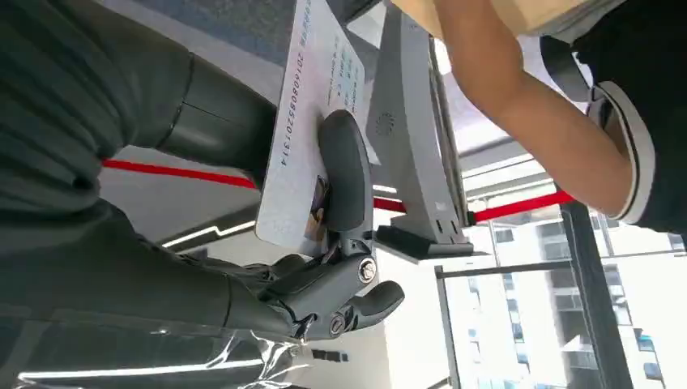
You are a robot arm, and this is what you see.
How far back from the lens is pixel (x=584, y=245)? about 2.76 m
does pixel (x=540, y=15) sit closer to the lens than pixel (x=589, y=254) does yes
Of pixel (x=383, y=83) and pixel (x=579, y=215), is the latter farther from the camera? yes
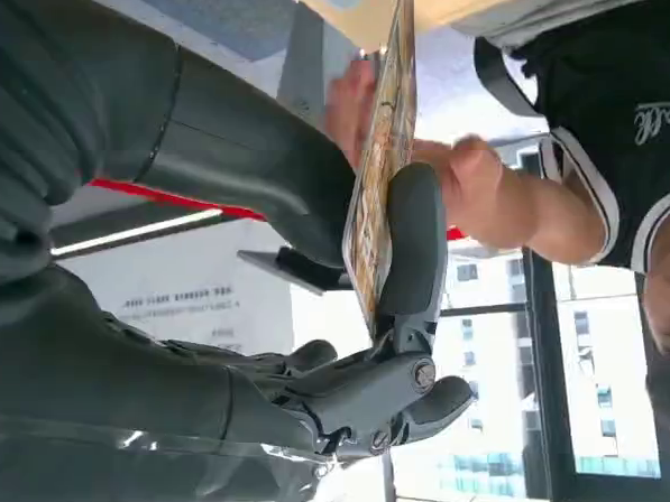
How far back from the lens is pixel (x=311, y=27)? about 1.43 m
does pixel (x=544, y=335) sit closer to the lens than pixel (x=187, y=263) does yes
Of pixel (x=278, y=318) and pixel (x=199, y=253), is the latter farther from the camera? yes
